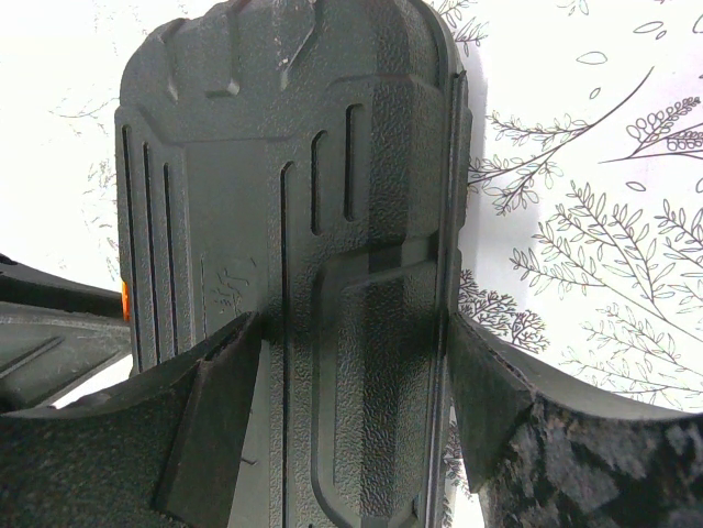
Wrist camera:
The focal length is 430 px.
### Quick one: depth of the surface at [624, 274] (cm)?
Roughly 14.5 cm

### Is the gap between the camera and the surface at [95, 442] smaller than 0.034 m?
No

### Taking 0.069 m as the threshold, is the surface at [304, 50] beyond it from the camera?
Yes

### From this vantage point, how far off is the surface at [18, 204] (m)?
Roughly 0.389 m

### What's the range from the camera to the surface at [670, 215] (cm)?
Roughly 13.6 cm

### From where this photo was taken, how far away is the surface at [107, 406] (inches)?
Roughly 2.7 in

